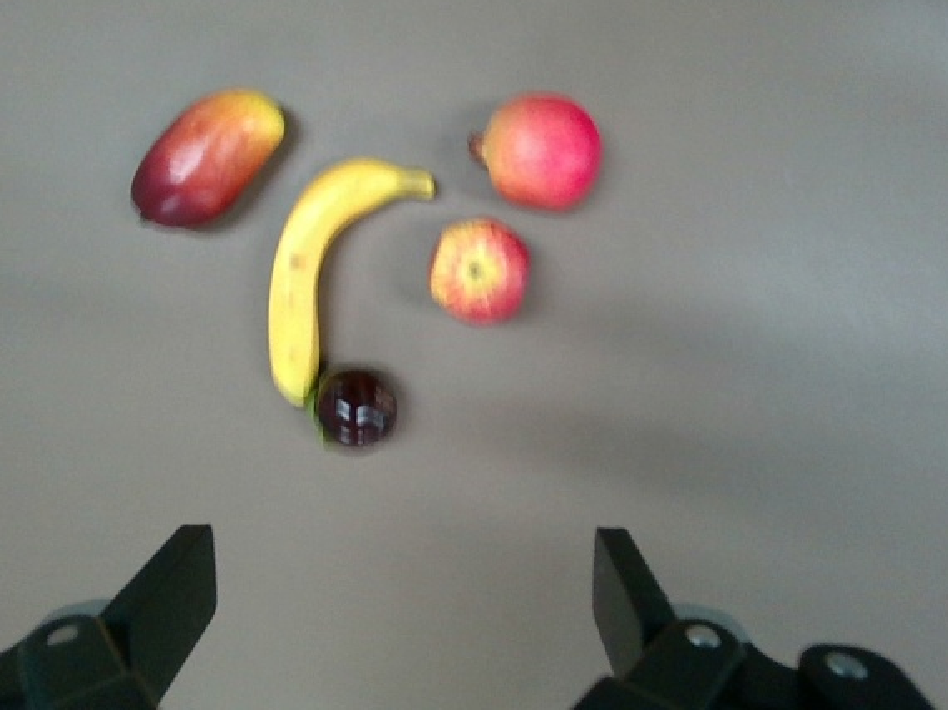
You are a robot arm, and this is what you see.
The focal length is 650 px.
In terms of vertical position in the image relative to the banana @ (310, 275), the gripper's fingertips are further down.
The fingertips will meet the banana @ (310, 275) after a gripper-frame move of 8.4 cm left, 6.7 cm up and 29.6 cm forward.
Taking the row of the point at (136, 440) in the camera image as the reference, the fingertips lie below it.
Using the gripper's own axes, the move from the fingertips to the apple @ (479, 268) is 3.3 cm right, 7.2 cm up and 26.1 cm forward.
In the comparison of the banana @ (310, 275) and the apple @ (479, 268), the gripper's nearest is the apple.
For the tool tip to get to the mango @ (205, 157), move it 15.0 cm left, 14.6 cm up and 27.9 cm forward.
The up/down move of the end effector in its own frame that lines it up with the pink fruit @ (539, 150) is 14.5 cm up.
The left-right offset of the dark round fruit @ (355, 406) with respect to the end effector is 5.2 cm left.
